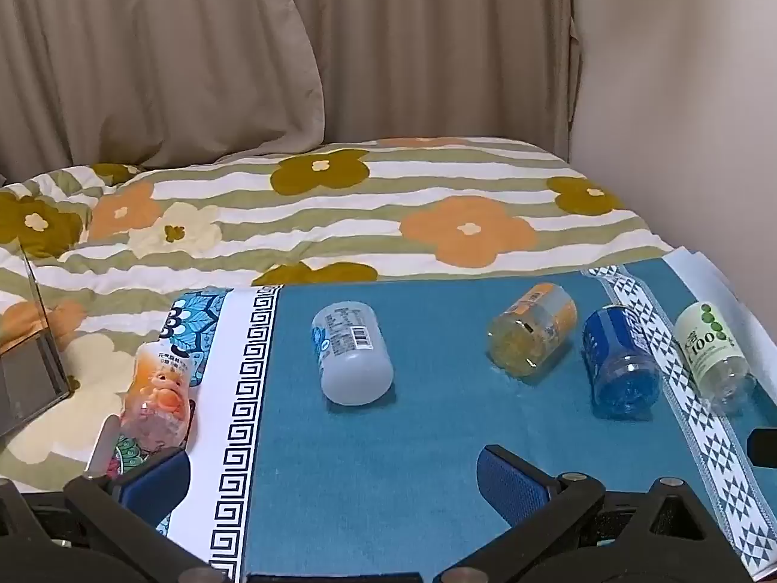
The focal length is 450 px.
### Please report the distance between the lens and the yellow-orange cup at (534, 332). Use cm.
35 centimeters

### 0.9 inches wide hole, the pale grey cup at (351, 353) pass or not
No

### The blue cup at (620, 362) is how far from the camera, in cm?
31 centimeters

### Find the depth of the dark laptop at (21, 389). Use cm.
68 centimeters

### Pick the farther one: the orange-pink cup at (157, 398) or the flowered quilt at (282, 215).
The flowered quilt

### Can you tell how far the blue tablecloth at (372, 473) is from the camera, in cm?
33 centimeters

